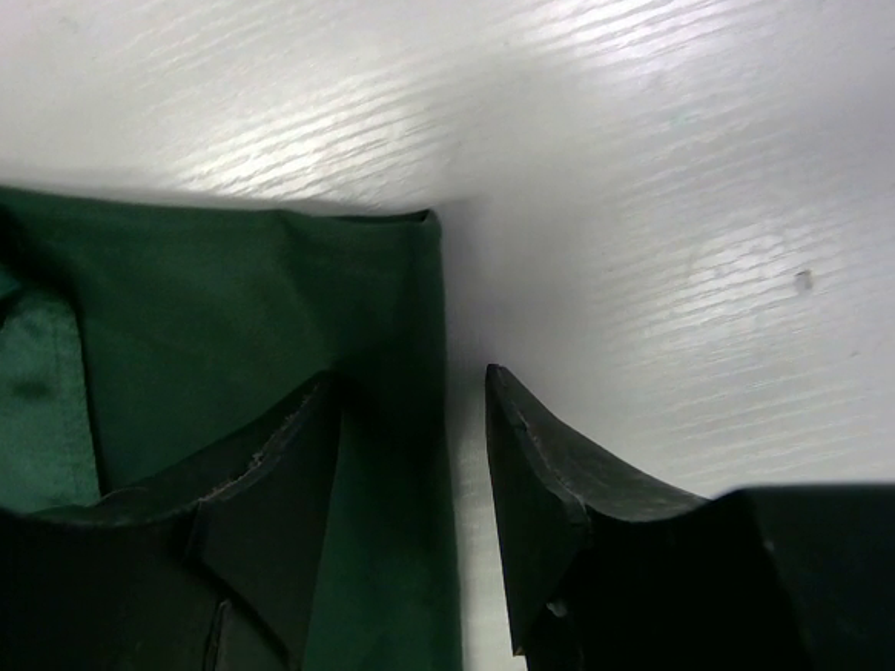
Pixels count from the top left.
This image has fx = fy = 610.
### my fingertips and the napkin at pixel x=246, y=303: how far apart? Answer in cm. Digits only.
4.5

